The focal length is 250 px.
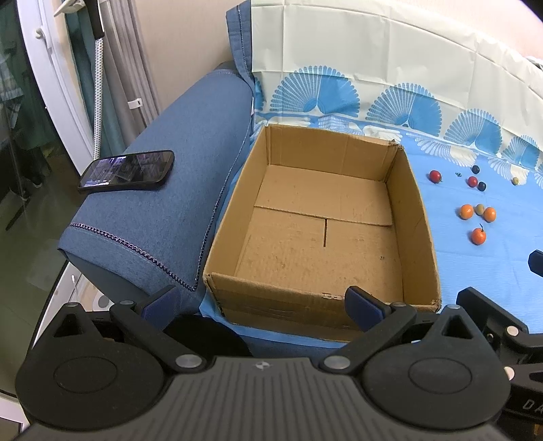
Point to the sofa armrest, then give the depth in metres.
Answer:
(190,142), 0.413 metres

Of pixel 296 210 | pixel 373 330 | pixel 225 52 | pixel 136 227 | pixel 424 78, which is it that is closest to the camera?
pixel 373 330

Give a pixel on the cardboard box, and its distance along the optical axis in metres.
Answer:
(421, 217), 0.323 metres

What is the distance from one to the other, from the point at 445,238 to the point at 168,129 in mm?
601

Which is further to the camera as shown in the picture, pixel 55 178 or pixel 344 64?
pixel 55 178

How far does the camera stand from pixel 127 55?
0.669 metres

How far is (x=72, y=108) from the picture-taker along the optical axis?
714mm

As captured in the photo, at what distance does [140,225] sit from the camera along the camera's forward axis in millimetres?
293

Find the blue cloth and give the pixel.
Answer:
(492, 278)

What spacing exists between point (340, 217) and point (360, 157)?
0.141 m

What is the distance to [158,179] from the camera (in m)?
0.315

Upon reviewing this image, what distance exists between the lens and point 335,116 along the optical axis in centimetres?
70.1

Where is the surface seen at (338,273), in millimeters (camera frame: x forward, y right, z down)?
(376, 115, 73)

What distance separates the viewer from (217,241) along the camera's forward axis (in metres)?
0.299

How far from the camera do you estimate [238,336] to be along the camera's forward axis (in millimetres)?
351

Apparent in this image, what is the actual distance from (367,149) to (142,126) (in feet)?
2.493

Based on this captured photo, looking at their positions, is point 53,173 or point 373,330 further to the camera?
point 53,173

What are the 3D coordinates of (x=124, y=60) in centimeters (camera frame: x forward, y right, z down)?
(57.6, -44.2, -52.4)

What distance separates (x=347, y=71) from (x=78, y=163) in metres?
1.087

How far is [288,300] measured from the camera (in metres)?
0.268
